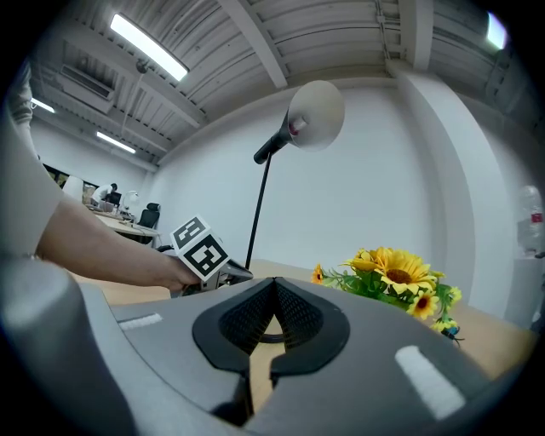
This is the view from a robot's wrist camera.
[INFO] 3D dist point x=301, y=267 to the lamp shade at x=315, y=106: 31.5 inches.
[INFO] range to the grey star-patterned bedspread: Not found.
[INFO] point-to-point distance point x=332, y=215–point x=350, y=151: 21.2 inches.
